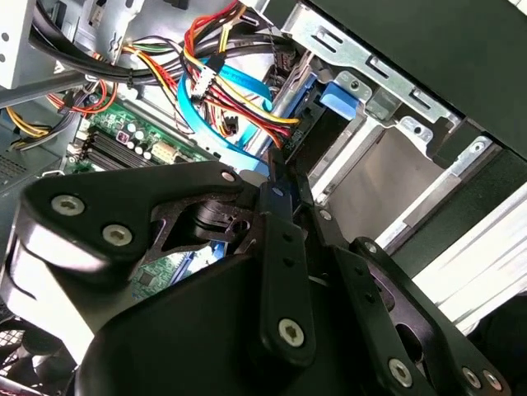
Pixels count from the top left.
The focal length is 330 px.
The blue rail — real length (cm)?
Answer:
That's around 1.7cm.
